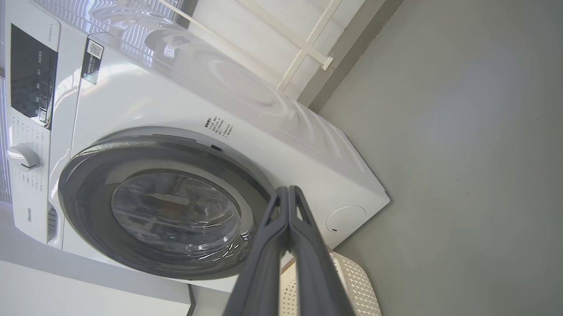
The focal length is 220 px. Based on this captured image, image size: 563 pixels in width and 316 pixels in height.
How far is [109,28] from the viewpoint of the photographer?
323 mm

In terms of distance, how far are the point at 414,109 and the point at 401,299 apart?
475 mm

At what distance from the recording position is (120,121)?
0.340 metres

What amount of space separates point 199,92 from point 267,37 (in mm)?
764

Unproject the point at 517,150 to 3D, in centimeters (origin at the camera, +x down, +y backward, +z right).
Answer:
(-0.8, -35.1, 41.4)

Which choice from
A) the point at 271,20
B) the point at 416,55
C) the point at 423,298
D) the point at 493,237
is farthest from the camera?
the point at 271,20

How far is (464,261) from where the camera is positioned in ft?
1.179

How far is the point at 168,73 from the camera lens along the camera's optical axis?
0.333 m

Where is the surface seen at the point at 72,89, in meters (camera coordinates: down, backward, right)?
(-0.100, -0.311, -0.310)

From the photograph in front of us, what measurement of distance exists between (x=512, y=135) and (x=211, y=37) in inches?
41.34

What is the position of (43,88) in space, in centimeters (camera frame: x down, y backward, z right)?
(-10.2, -30.7, -35.6)

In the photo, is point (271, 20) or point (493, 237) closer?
point (493, 237)

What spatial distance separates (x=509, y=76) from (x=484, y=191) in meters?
0.245

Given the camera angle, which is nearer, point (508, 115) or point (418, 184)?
point (508, 115)

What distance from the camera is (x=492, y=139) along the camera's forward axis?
0.394 metres

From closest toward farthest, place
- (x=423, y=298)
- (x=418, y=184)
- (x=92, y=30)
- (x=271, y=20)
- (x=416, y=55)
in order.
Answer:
(x=92, y=30)
(x=423, y=298)
(x=418, y=184)
(x=416, y=55)
(x=271, y=20)

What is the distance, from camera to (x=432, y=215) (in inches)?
17.32

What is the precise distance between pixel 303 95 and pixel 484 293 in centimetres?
96.8

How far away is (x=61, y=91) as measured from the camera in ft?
1.018

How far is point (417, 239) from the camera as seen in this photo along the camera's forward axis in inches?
17.54

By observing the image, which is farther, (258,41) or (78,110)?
(258,41)

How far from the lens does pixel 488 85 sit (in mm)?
440

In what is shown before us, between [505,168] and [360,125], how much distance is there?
43.9cm
